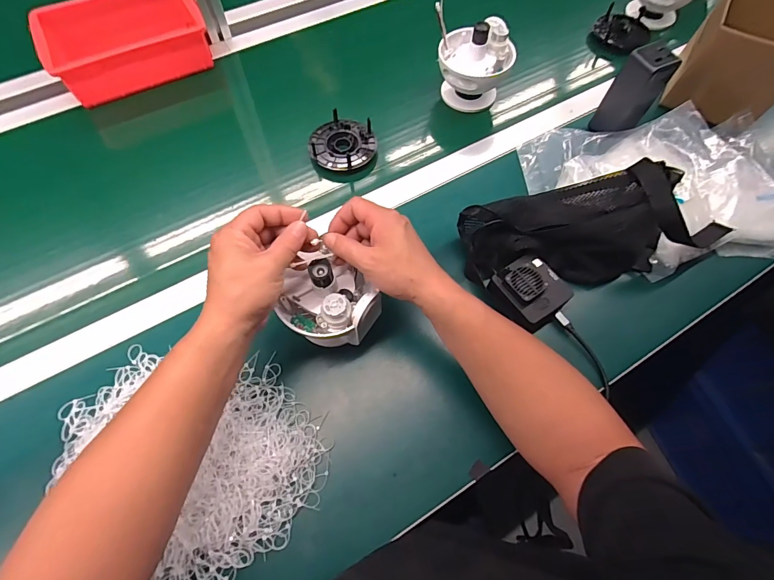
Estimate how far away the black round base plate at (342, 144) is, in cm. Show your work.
Edges: (307, 142), (377, 143)
Physical size: about 10.7 cm
Size in pixels = sqrt((377 - 307)^2 + (143 - 142)^2) = 70 px
Focal length: about 400 px
Distance = focal length * physical size / size in pixels = 400 * 10.7 / 70 = 61.1 cm
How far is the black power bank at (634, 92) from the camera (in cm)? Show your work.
Edges: (663, 42), (606, 132)
Physical size: about 15.1 cm
Size in pixels = sqrt((663 - 606)^2 + (132 - 42)^2) = 107 px
Distance = focal length * physical size / size in pixels = 400 * 15.1 / 107 = 56.4 cm
